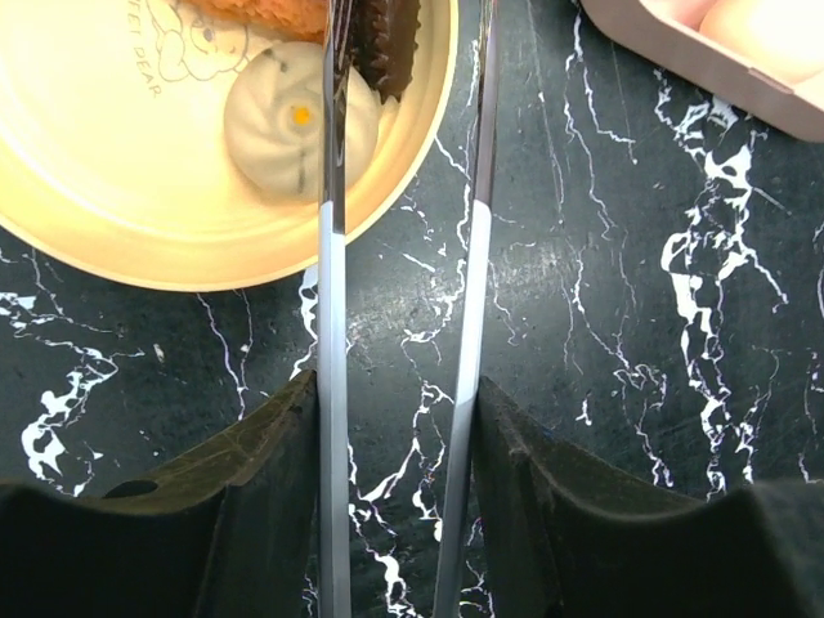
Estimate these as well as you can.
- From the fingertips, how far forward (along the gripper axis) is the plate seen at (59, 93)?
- 11.7 cm
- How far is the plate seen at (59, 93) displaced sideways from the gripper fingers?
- left 12.9 cm
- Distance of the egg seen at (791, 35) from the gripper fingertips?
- 22.0 cm
